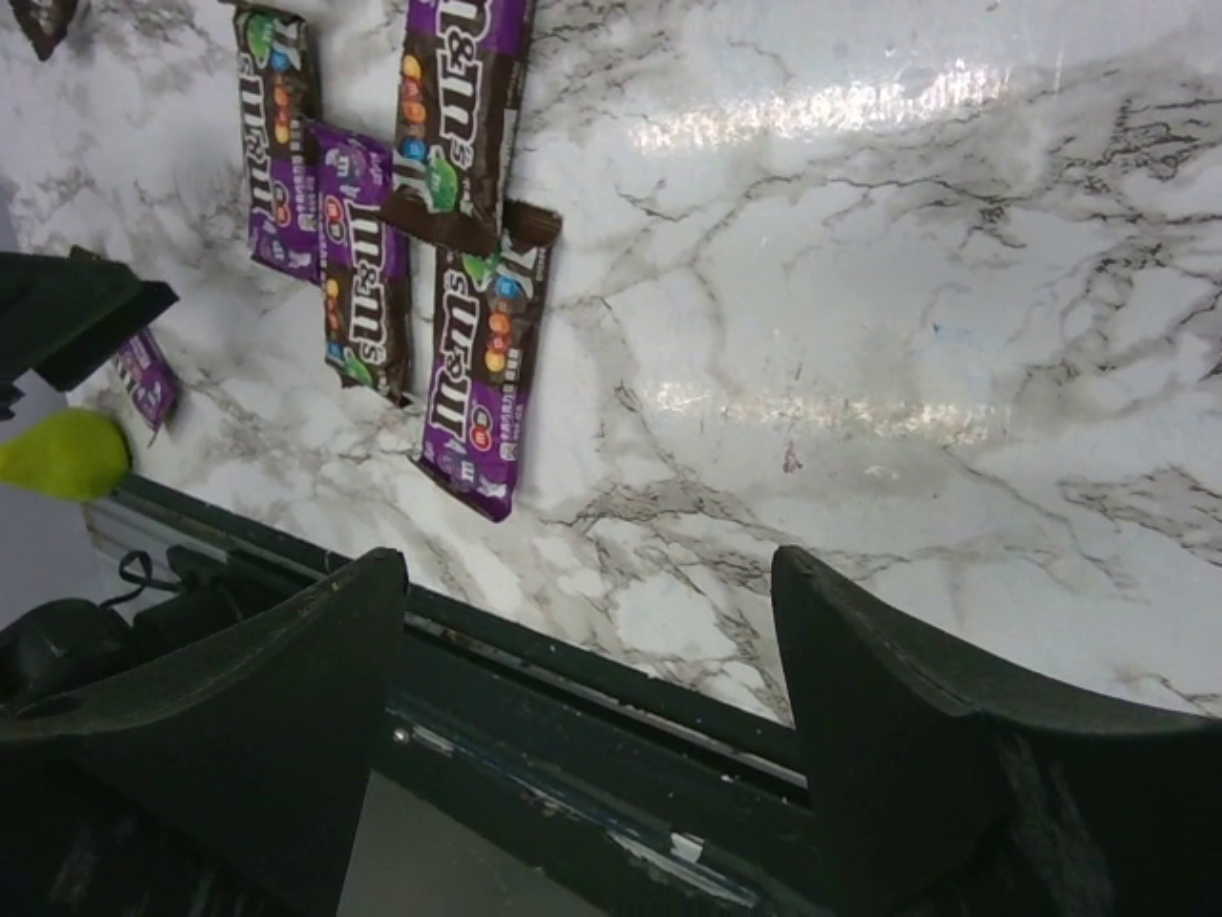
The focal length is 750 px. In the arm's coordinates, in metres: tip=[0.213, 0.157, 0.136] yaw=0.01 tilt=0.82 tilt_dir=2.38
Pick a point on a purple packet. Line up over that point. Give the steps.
Purple packet: pixel (489, 297)
Going straight down, the gripper lands at: (829, 421)
Error right in the picture ≈ -0.135 m
Error up in the picture ≈ 0.033 m
Picture right, in the arm's axes = (cos(yaw), sin(yaw)) = (cos(0.01), sin(0.01)) = (1.000, 0.010)
Picture up, in the arm's axes = (-sin(yaw), cos(yaw)) = (-0.010, 1.000)
Move = error right * picture right + error up * picture up = -0.135 * (1.000, 0.010) + 0.033 * (-0.010, 1.000) = (-0.135, 0.032) m
New position = tip + move = (0.213, 0.157) + (-0.135, 0.032) = (0.078, 0.189) m
Distance to move = sqrt((-0.135)^2 + 0.032^2) = 0.139 m
Lined up already (within 0.02 m)? 0.139 >= 0.02, so no
